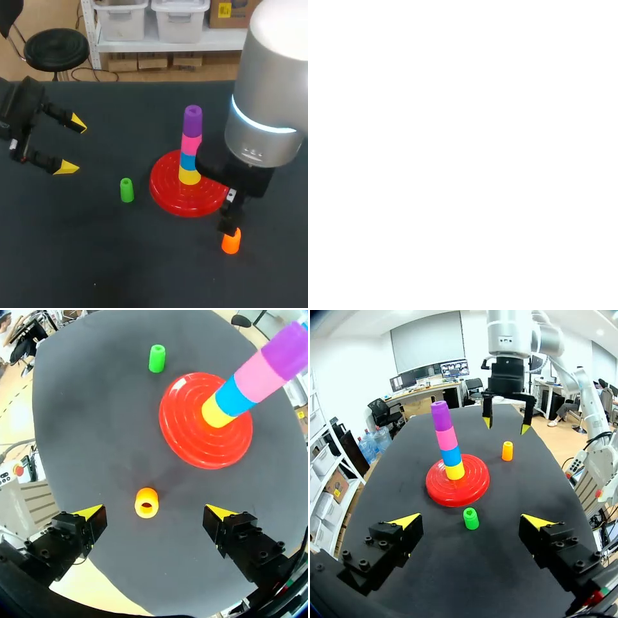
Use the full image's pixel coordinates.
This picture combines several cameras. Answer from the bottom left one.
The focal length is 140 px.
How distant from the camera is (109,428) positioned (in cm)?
20.5

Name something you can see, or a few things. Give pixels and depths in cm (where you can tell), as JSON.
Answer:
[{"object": "purple cylinder", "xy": [289, 350]}, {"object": "orange cylinder", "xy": [146, 503]}, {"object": "green cylinder", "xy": [156, 358], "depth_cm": 17.1}]

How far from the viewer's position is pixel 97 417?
0.20 meters

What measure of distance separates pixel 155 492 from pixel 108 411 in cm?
15.1

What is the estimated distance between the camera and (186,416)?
18.4 cm

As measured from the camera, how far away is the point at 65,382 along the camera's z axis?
0.670 ft

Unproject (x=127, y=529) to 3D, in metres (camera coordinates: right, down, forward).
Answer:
(-0.043, 0.107, 0.202)

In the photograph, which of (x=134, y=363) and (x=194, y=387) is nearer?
(x=194, y=387)

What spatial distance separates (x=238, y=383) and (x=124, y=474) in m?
0.19

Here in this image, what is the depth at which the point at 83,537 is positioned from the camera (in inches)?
2.57

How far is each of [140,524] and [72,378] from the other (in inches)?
12.32

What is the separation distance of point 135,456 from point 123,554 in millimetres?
178

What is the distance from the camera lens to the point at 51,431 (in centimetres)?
20.2

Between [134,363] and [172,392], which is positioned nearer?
[172,392]

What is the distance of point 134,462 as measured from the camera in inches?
8.05

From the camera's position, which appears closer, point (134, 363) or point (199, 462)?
point (199, 462)

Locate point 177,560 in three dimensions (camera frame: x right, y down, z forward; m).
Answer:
(0.041, 0.178, 0.201)

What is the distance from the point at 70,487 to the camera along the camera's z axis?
202 millimetres
